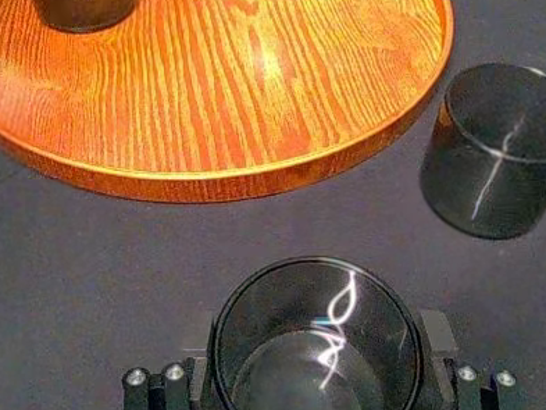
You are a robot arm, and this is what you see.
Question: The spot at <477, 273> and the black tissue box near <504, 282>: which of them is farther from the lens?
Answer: Not in frame

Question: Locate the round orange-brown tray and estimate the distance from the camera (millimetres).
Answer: <211, 72>, 334 millimeters

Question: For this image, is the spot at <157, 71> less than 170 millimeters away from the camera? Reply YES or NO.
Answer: NO

